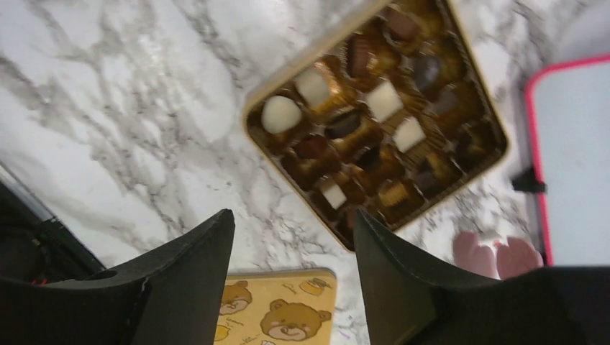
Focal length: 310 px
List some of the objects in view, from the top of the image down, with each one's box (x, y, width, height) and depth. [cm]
- chocolate box: [243, 0, 265, 250], 28.2 cm
- dark chocolate: [386, 9, 34, 32], 24.9 cm
- dark chocolate: [347, 34, 24, 44], 24.6 cm
- dark chocolate: [414, 56, 27, 35], 26.0 cm
- white chocolate: [295, 68, 37, 40], 25.0 cm
- white chocolate: [365, 81, 38, 42], 27.7 cm
- white chocolate: [261, 96, 41, 38], 26.5 cm
- dark chocolate: [325, 110, 36, 29], 27.6 cm
- white chocolate: [393, 116, 33, 36], 29.1 cm
- dark chocolate: [454, 124, 42, 48], 28.9 cm
- dark chocolate: [293, 134, 35, 25], 27.0 cm
- dark chocolate: [355, 147, 26, 24], 29.3 cm
- dark chocolate: [414, 160, 25, 34], 29.8 cm
- black clip: [511, 167, 36, 26], 34.3 cm
- white chocolate: [320, 180, 27, 29], 29.1 cm
- yellow bear mat: [214, 270, 123, 75], 39.1 cm

